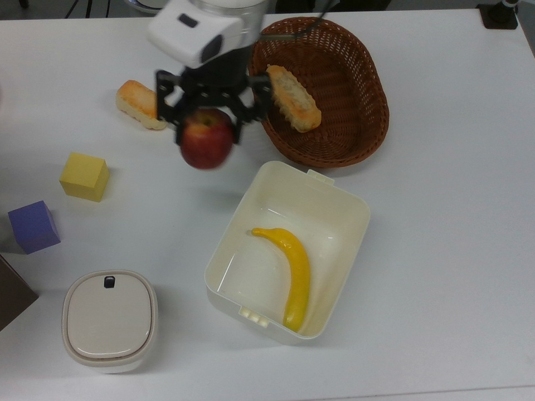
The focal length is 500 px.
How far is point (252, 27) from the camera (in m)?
0.498
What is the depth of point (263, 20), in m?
0.508
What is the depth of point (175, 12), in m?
0.482
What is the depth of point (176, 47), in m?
0.471
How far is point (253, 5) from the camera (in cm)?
47.7
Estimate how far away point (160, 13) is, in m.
0.485
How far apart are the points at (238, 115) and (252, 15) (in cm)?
15.6
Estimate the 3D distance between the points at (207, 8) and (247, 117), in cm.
17.9
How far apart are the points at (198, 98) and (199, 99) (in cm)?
0.4
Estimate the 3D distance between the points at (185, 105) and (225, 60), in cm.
9.5
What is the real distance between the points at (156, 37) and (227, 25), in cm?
6.9
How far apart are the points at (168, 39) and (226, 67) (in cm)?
8.5
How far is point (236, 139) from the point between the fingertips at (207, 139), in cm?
4.0
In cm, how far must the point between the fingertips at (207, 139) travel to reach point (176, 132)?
4.7
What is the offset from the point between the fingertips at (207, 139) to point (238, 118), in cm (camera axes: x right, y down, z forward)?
3.9, -2.1, -4.3
